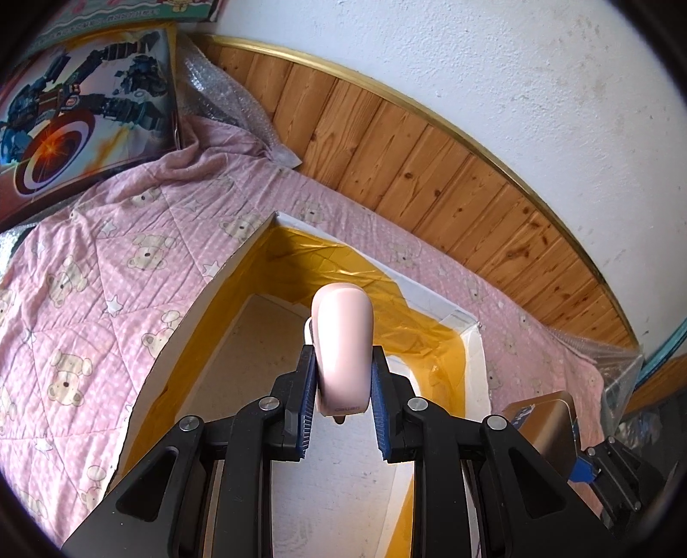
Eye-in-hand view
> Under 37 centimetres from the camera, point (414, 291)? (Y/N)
Y
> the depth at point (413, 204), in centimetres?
50.1
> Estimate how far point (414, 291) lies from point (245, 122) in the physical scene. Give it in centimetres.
44.7
